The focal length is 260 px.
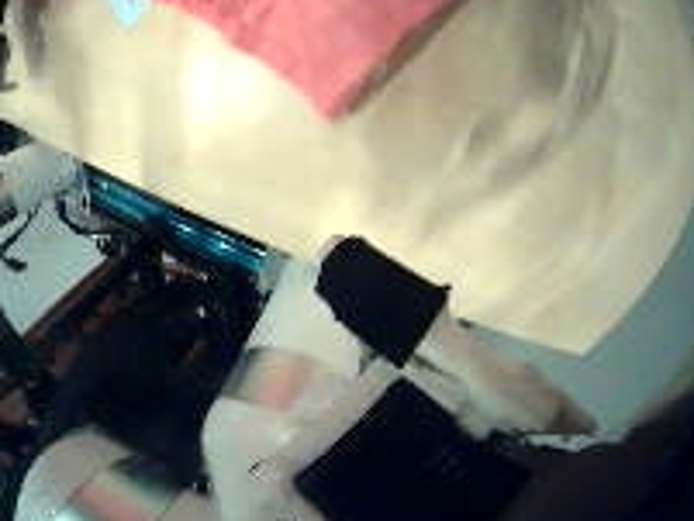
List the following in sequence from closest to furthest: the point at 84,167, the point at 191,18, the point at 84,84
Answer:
1. the point at 191,18
2. the point at 84,84
3. the point at 84,167

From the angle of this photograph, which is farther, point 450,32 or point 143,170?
point 143,170

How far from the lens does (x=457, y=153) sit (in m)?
0.154

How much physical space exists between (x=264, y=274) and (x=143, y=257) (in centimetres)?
16.7

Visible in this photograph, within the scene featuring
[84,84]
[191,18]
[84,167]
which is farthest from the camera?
[84,167]

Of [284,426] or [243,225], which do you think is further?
[243,225]

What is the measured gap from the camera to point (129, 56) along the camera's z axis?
114 mm

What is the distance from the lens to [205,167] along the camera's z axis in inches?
7.01

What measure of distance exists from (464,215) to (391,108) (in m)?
0.089

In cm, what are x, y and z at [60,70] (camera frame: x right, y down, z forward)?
(-28.8, -18.7, 10.9)

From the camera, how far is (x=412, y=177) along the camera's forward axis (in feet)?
0.554

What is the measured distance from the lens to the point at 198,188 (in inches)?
7.56

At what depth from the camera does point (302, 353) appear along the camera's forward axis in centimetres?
18.1

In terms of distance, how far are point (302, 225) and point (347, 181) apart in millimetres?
54

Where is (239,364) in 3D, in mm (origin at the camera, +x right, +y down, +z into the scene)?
(-73, 79, 179)

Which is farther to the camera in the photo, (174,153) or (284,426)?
(174,153)

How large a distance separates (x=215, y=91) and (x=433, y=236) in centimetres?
18.9

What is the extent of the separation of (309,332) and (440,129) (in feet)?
0.533

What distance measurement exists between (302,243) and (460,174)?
0.130m

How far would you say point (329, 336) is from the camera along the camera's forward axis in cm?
19.9

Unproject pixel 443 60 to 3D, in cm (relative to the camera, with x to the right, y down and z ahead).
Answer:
(6.2, -10.5, 11.9)

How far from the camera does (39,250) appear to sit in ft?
3.067

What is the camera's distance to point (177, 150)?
169 millimetres
